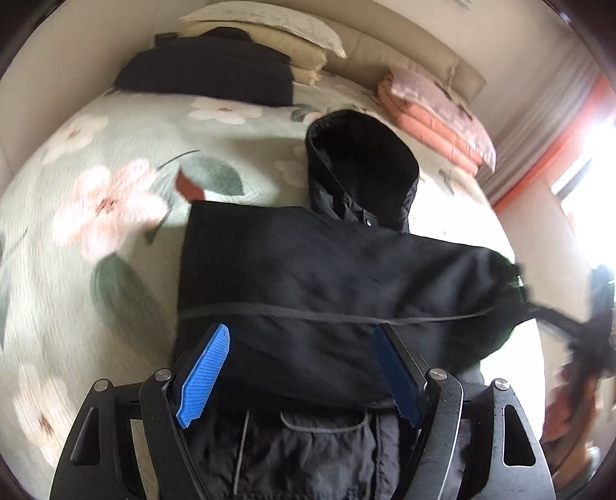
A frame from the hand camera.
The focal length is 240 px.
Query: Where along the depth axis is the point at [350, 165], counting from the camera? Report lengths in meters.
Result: 0.444 meters
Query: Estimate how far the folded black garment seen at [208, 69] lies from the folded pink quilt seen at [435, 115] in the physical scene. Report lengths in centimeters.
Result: 96.0 centimeters
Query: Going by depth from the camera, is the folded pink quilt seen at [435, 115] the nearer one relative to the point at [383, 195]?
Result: no
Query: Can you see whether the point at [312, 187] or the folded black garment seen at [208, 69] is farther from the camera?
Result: the folded black garment seen at [208, 69]
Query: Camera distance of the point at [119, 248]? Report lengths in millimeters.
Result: 238 millimeters
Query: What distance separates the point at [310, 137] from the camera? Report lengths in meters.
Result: 0.389 meters
